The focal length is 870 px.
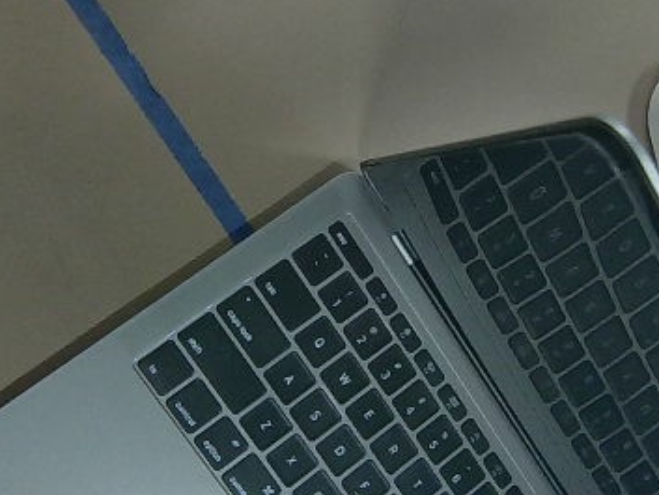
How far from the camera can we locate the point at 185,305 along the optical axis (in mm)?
352

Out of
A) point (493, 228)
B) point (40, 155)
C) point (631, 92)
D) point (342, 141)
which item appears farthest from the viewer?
point (631, 92)

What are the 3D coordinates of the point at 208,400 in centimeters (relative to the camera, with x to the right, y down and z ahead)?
(-4.9, 6.2, 35.5)

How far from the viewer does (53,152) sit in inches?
13.49

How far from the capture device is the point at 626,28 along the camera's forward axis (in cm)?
40.2

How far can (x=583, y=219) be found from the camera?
0.201m

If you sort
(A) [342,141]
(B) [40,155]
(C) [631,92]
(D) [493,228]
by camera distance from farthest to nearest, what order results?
(C) [631,92] > (A) [342,141] > (B) [40,155] > (D) [493,228]

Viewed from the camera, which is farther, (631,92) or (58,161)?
(631,92)

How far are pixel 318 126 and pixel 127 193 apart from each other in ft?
0.272

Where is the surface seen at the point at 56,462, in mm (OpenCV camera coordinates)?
(-106, 84, 342)

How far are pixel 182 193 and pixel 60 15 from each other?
82 millimetres

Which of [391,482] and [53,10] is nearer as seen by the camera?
[53,10]

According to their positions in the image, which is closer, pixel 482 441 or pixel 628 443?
pixel 628 443

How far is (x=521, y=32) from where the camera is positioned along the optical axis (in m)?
0.389

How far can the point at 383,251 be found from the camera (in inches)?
14.63

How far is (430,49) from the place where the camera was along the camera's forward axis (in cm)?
37.9

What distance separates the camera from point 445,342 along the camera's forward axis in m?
0.379

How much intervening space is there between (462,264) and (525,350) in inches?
1.63

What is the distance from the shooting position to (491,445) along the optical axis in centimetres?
38.5

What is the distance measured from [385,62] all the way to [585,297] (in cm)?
17.6

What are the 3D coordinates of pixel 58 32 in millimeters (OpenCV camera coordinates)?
(-104, -83, 342)

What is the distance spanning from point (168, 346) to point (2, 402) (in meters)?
0.065

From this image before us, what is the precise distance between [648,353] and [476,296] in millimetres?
129
